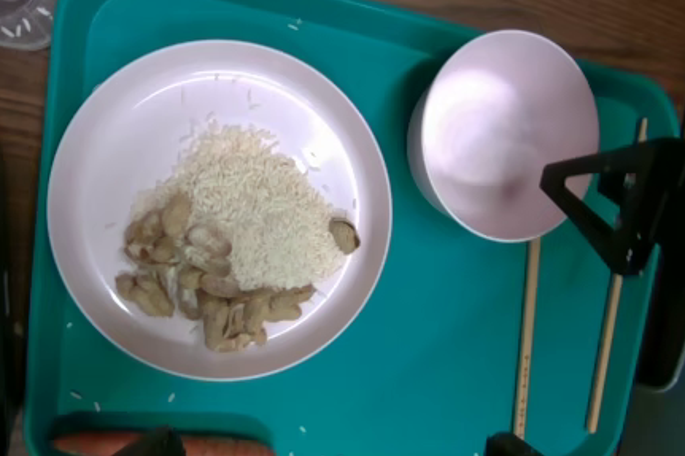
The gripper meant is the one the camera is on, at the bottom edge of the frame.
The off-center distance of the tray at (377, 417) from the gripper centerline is 1.1in to the right.
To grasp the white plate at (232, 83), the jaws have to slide left.
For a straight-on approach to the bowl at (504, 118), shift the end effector 4.4in to the right and 0.5in up.
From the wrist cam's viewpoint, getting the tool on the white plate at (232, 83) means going up.
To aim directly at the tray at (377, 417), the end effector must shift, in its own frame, down.
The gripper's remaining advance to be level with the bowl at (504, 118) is 10.9in.
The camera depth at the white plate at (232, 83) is 11.2in.
